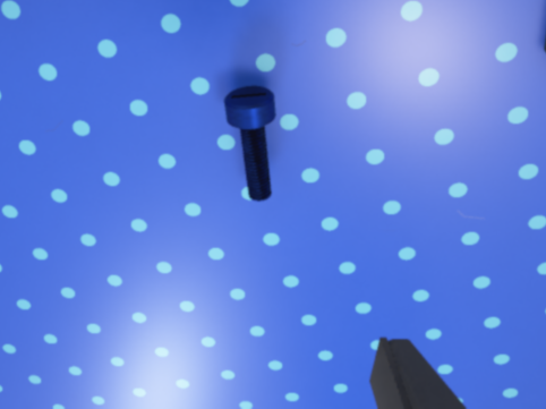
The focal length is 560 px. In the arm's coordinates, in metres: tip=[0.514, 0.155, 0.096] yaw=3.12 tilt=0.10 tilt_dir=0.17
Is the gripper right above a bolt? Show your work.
Bolt: pixel (252, 119)
Where the gripper would land: (213, 117)
Error right in the picture ≈ 0.013 m
Error up in the picture ≈ 0.008 m
Picture right, in the arm's axes = (cos(yaw), sin(yaw)) = (cos(3.12), sin(3.12)) = (-1.000, 0.022)
Picture up, in the arm's axes = (-sin(yaw), cos(yaw)) = (-0.022, -1.000)
Move = error right * picture right + error up * picture up = 0.013 * (-1.000, 0.022) + 0.008 * (-0.022, -1.000) = (-0.013, -0.008) m
Goal = tip + move = (0.514, 0.155) + (-0.013, -0.008) = (0.501, 0.147) m
Distance to move = sqrt((-0.013)^2 + (-0.008)^2) = 0.015 m
Lined up (within 0.02 m)? 0.015 < 0.02, so yes
